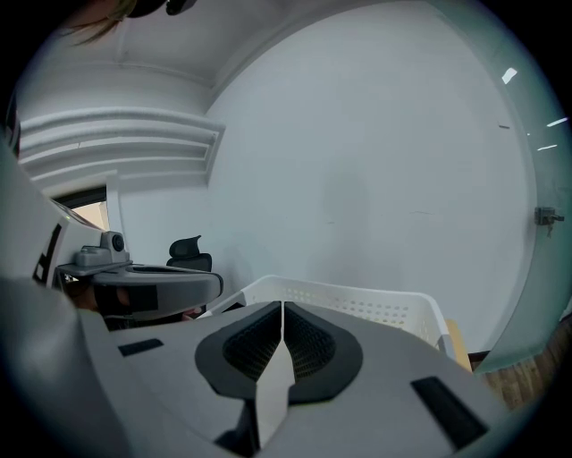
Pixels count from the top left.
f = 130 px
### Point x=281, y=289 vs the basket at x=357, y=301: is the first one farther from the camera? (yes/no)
Yes

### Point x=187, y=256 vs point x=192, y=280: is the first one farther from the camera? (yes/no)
Yes

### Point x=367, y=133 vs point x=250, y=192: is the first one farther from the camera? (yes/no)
No

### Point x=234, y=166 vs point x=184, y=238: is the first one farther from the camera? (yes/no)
No

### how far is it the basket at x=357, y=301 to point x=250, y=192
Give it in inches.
Roughly 38.2 inches.

